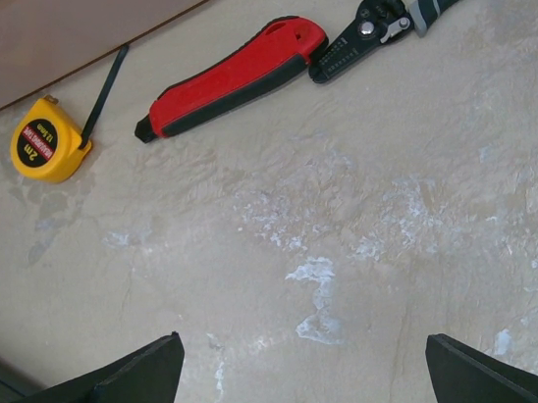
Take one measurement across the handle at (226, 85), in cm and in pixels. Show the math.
Physical span ≈ 15.6 cm
Edges: (141, 140), (318, 26)
Apparent span = √((318 - 141)² + (140 - 26)²) = 211 px
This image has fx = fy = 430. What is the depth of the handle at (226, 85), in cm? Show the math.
Distance from the camera = focal length · physical span / apparent span = 430 · 15.6 / 211 = 31.8 cm
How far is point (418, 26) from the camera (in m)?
0.279
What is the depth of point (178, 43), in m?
0.334
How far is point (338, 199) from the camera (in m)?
0.291
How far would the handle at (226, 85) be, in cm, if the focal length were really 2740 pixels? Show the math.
Distance from the camera = focal length · physical span / apparent span = 2740 · 15.6 / 211 = 202.6 cm
